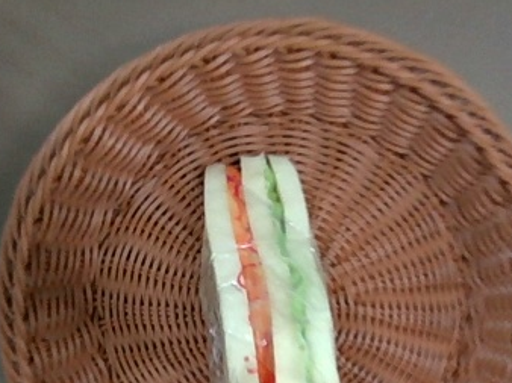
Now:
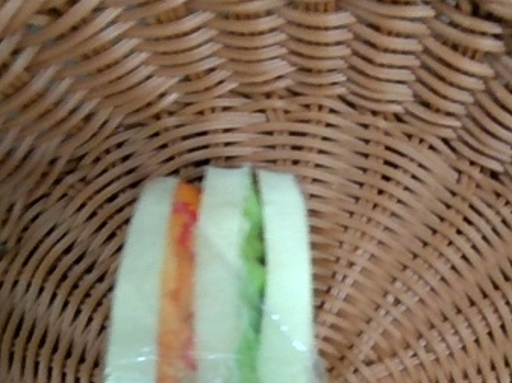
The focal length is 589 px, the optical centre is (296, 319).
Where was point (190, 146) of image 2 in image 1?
[226, 145]
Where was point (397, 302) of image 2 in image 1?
[347, 229]
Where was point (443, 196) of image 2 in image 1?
[372, 169]
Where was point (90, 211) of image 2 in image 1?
[170, 184]
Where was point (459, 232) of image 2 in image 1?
[382, 189]
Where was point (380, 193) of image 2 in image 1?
[336, 168]
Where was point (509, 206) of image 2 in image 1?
[411, 174]
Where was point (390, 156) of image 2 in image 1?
[340, 147]
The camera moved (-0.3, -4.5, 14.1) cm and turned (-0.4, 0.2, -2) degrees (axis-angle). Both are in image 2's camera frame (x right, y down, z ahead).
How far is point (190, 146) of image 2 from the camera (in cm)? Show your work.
Same point in image 1: (226, 145)
Lens distortion: small
Without the rotation = (226, 145) rotated by (0.4, -0.2, 2) degrees = (230, 138)
Parallax in x = 230 − 190 = 40 px
Pixels from centre = 230 − 296 = -66 px
Depth = (focal length × move right − pixels from centre × move ahead) ÷ parallax = (589 × (-0.3) − (-66) × 14.1) ÷ 40 = (-176.7 − (-930.6)) ÷ 40 = 753.9 ÷ 40 = 18.8 cm
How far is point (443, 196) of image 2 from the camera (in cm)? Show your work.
Same point in image 1: (372, 169)
Lens distortion: small
Without the rotation = (372, 169) rotated by (0.4, -0.2, 2) degrees = (375, 167)
Parallax in x = 375 − 443 = -68 px
Pixels from centre = 375 − 296 = 79 px
Depth = (focal length × move right − pixels from centre × move ahead) ÷ parallax = (589 × (-0.3) − 79 × 14.1) ÷ (-68) = (-176.7 − 1113.9) ÷ (-68) = -1290.6 ÷ (-68) = 19.0 cm
